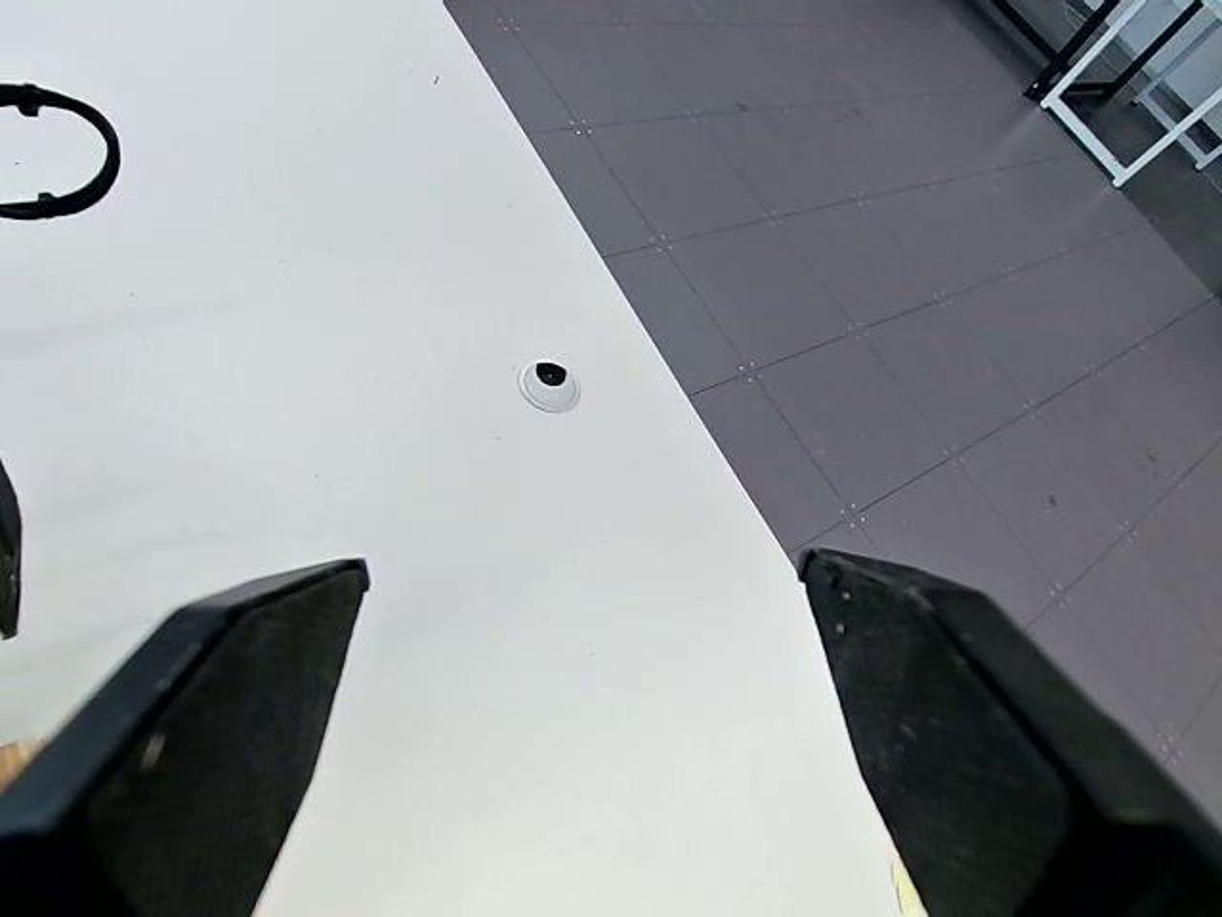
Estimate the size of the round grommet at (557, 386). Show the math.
Real size ≈ 5.4 cm
Opposite edges: (520, 386), (579, 386)
Size in pixels = 579 - 520 = 59 px
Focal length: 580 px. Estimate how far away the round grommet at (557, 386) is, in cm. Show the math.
Distance from the camera = focal length × real size / size in pixels = 580 × 5.4 / 59 = 53.1 cm
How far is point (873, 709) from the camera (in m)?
0.080
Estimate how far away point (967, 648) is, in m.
0.063
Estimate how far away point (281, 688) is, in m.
0.076
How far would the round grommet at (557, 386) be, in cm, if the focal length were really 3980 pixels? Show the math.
Distance from the camera = focal length × real size / size in pixels = 3980 × 5.4 / 59 = 364.3 cm
